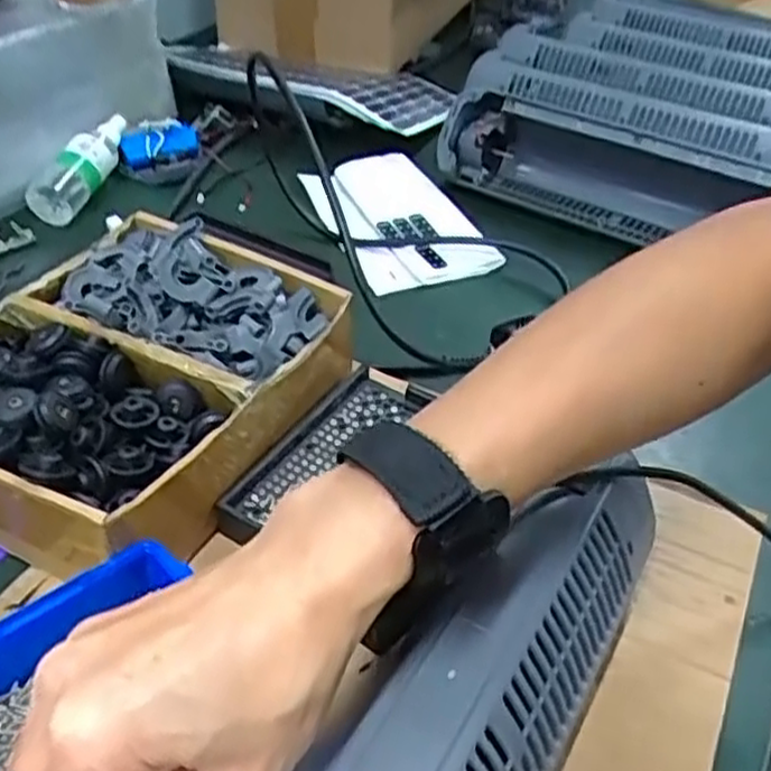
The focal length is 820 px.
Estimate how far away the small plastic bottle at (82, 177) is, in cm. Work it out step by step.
Opposite edges: (125, 119), (37, 217)
Physical size ≈ 11.2 cm
Size in pixels = sqrt((125 - 37)^2 + (217 - 119)^2) = 132 px
Depth = focal length * physical size / size in pixels = 820 * 11.2 / 132 = 69.6 cm
